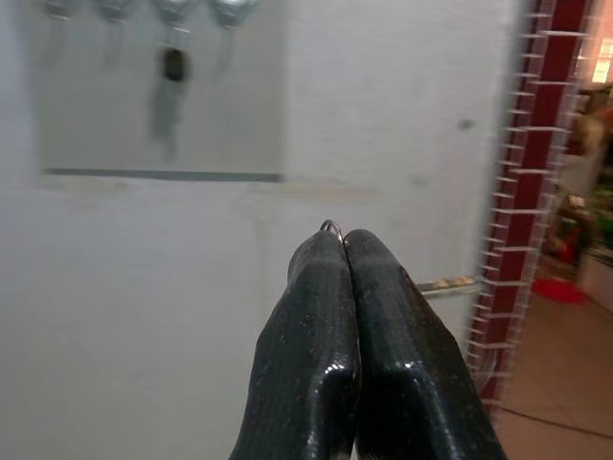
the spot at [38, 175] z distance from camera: 49.6 cm
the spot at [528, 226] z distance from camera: 50.9 cm
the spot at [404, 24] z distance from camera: 45.2 cm
